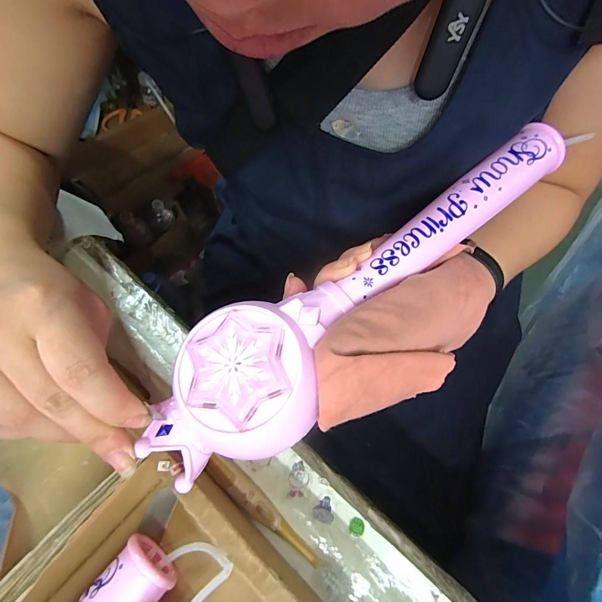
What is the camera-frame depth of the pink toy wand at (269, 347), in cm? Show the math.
Edge pixels: (531, 123), (182, 493)
Real size across the view ~ 30.1 cm
Size in the image = sqrt((531 - 182)**2 + (493 - 123)**2) = 509 px
Focal length ~ 340 px
Depth = focal length * real size / size in the image = 340 * 30.1 / 509 = 20.1 cm
